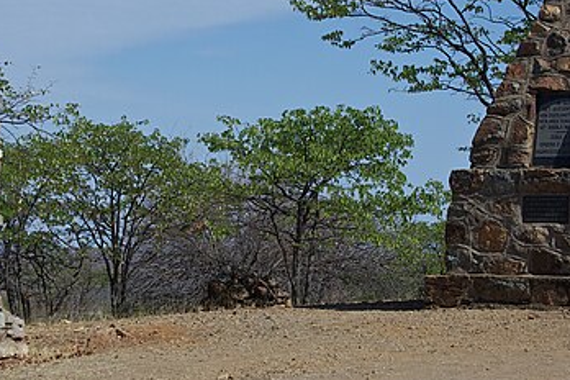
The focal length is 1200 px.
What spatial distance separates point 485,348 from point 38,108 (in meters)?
15.1

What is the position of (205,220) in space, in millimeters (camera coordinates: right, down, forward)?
(-1437, 548, 21627)

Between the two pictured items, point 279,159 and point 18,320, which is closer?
point 18,320

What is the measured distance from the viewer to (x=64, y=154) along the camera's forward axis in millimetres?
20804

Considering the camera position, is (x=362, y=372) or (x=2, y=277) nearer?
(x=362, y=372)

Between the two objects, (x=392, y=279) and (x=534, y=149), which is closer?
(x=534, y=149)

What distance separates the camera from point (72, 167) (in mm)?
21061

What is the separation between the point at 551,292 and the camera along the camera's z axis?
12.5 meters

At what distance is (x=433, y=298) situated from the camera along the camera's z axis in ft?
43.3

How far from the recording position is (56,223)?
21.4 m

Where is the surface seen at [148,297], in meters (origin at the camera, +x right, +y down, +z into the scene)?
(-2.64, 2.07, 23.06)

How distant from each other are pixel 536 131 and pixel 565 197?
838 mm

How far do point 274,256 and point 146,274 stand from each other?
8.18 feet

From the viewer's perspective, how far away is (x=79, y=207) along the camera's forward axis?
2104cm

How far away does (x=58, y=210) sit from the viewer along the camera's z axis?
21125 mm

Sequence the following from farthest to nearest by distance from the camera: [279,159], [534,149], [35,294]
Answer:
[35,294]
[279,159]
[534,149]

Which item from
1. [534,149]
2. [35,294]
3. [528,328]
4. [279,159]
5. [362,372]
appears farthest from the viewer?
[35,294]

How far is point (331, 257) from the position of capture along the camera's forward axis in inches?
916

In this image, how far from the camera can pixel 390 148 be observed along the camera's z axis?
20895 mm

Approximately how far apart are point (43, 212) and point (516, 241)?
35.3ft

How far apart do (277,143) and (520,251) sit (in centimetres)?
846

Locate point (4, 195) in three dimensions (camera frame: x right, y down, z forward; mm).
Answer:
(-5037, 104, 21283)

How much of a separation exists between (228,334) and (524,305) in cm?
316
